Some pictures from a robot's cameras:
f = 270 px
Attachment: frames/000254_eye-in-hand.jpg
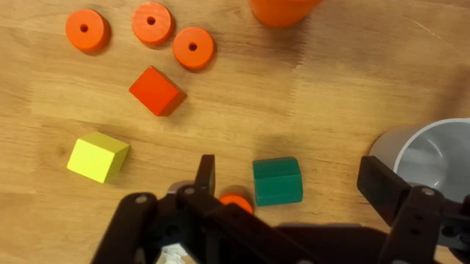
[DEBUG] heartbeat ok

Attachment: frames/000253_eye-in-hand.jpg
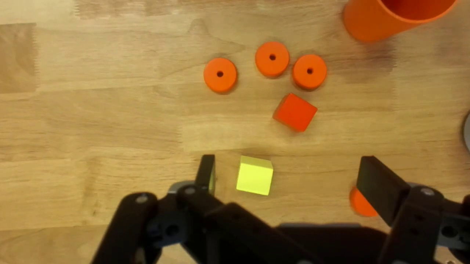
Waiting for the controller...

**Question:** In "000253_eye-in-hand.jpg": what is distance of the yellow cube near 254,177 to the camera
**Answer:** 10.8 inches

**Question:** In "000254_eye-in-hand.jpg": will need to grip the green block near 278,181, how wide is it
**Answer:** 1.5 inches

